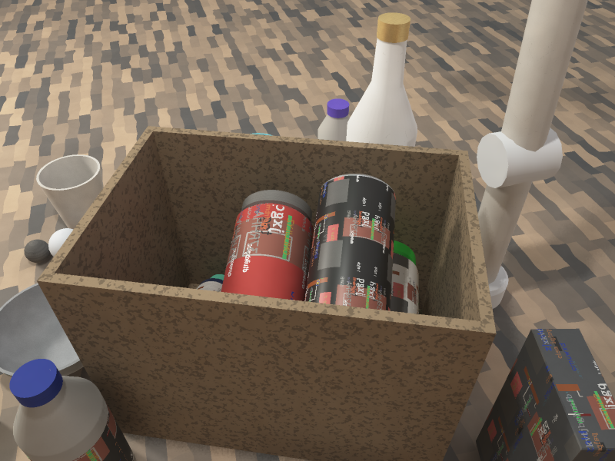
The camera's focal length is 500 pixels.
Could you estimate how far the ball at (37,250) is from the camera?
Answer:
roughly 63.6cm
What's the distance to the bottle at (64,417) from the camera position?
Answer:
roughly 35.6cm
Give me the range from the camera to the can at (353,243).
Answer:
roughly 37.8cm
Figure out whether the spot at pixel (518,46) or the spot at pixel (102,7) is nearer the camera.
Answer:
the spot at pixel (518,46)
